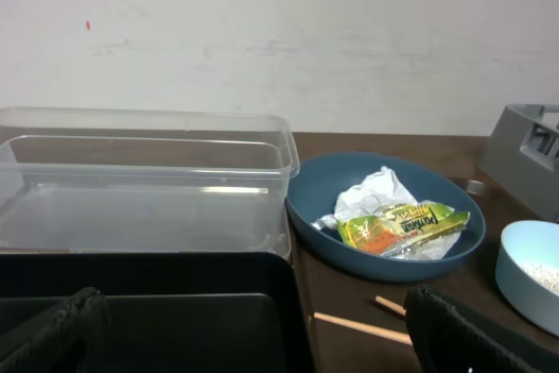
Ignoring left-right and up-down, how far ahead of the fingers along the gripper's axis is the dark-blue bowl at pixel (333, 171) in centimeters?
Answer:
33.4 centimeters.
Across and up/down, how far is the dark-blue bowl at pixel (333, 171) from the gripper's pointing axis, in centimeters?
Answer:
Move the gripper 10.1 centimeters right and 11.1 centimeters down.
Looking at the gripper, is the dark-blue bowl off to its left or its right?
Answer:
I'd say right.
